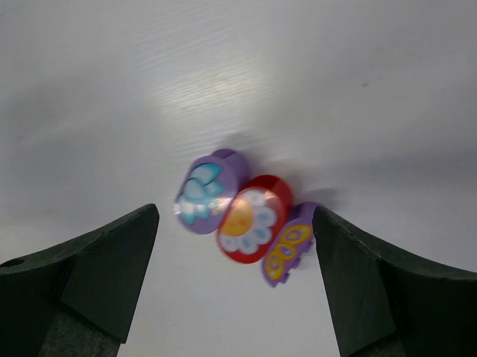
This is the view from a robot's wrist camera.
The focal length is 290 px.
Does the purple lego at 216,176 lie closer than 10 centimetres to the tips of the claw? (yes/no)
Yes.
